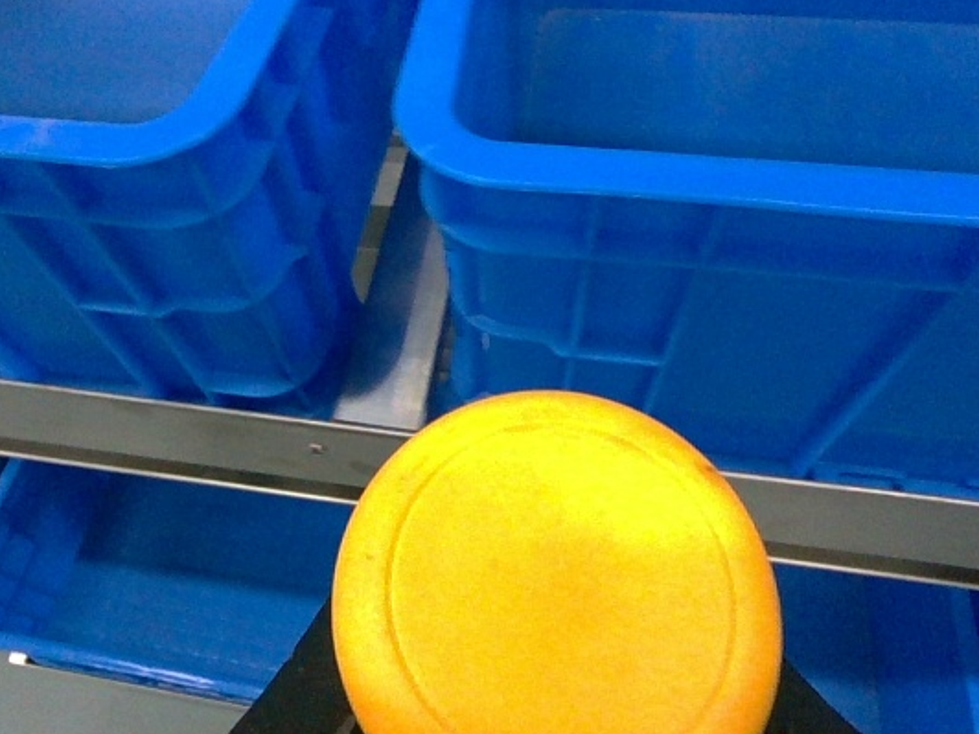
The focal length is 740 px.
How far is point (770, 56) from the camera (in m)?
0.428
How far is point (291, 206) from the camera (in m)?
0.236
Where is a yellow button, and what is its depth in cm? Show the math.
Position in the image: (556, 593)
Edges: (334, 589), (777, 589)
Size in the image = 777 - 334 = 443 px
Actual size ~ 4.0 cm
Depth = focal length * actual size / size in the image = 740 * 4.0 / 443 = 6.7 cm
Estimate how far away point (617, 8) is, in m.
0.457
